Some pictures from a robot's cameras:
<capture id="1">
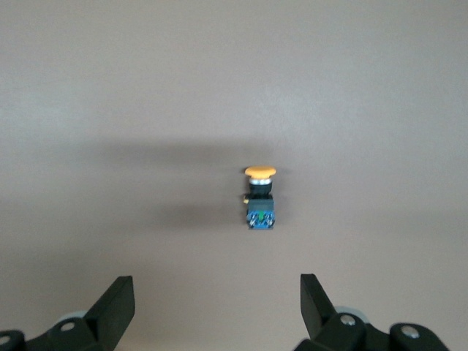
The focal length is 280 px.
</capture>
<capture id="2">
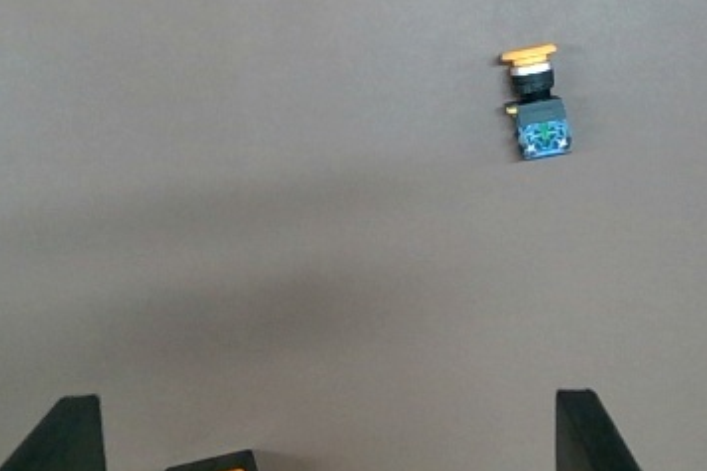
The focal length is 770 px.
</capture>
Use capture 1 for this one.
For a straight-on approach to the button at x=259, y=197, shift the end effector 4cm right and 1cm up.
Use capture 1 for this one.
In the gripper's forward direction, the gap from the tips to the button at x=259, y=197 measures 20cm.
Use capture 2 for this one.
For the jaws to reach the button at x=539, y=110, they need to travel 12cm right, 3cm up and 38cm forward.
